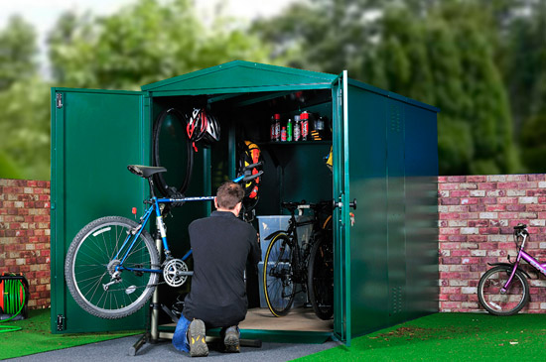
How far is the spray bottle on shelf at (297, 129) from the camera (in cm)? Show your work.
Opposite edges: (297, 115), (297, 141)
True span ≈ 27.9 cm
Span in pixels = 141 - 115 = 26 px
Focal length ≈ 750 px
Distance from the camera = focal length · true span / span in pixels = 750 · 27.9 / 26 = 804.8 cm
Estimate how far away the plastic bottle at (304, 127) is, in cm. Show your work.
Opposite edges: (304, 111), (304, 140)
True span ≈ 31.0 cm
Span in pixels = 140 - 111 = 29 px
Distance from the camera = focal length · true span / span in pixels = 750 · 31.0 / 29 = 801.7 cm
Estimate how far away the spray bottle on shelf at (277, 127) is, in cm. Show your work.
Opposite edges: (277, 113), (277, 141)
True span ≈ 30.3 cm
Span in pixels = 141 - 113 = 28 px
Distance from the camera = focal length · true span / span in pixels = 750 · 30.3 / 28 = 811.6 cm
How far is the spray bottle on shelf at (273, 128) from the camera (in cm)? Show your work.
Opposite edges: (274, 114), (272, 141)
True span ≈ 28.7 cm
Span in pixels = √((274 - 272)² + (141 - 114)²) = 27 px
Distance from the camera = focal length · true span / span in pixels = 750 · 28.7 / 27 = 797.2 cm
